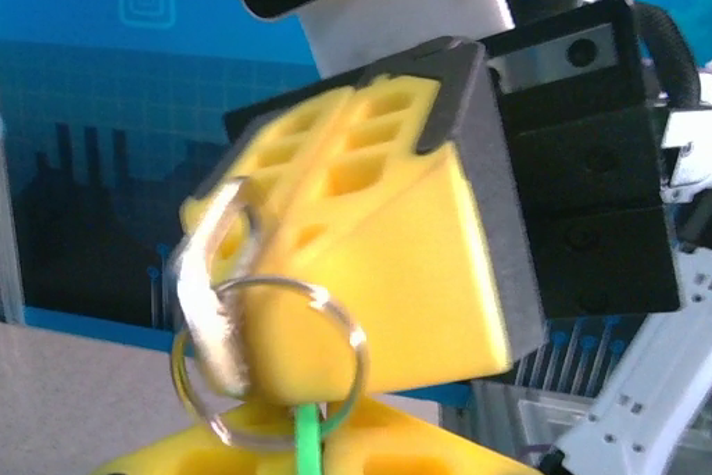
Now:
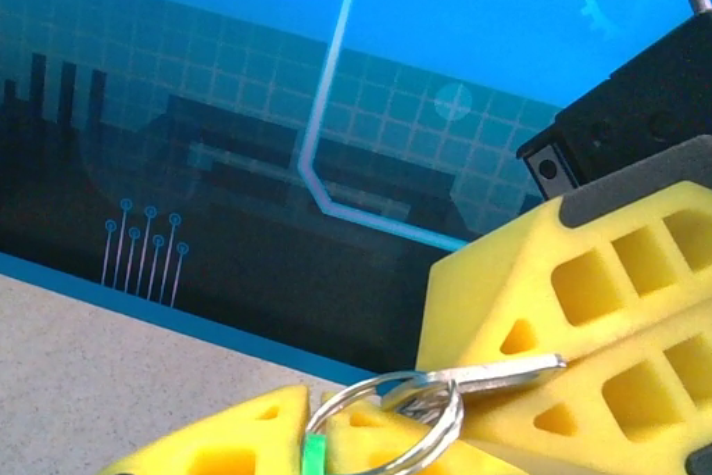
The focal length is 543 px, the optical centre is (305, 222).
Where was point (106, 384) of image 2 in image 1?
[168, 427]
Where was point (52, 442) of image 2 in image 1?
out of view
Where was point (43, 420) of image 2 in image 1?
hidden
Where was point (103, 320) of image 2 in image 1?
[158, 364]
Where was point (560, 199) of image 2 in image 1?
moved
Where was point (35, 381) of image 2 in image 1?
[102, 433]
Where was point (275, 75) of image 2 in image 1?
hidden
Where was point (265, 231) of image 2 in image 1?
hidden
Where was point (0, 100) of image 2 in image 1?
[34, 171]
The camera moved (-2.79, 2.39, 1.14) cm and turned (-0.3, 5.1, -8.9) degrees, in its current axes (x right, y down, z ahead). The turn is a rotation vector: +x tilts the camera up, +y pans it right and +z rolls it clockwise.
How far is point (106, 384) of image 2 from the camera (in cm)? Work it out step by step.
Match in image 1: (168, 427)
Lens distortion: small
With the camera's turn undone = (168, 427) rotated by (0.3, -5.1, 8.9) degrees = (85, 402)
Disparity in x = 85 - 106 = -21 px
Pixels from centre = 85 - 305 = -220 px
Depth = (focal length * move right - pixels from centre * move ahead) / disparity = (543 * (-2.79) - (-220) * 1.14) / (-21) = (-1514.97 - (-250.8)) / (-21) = -1264.17 / (-21) = 60.2 cm
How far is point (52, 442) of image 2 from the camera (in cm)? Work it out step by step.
Match in image 1: out of view, so can't triangulate
Depth ≈ 51.1 cm
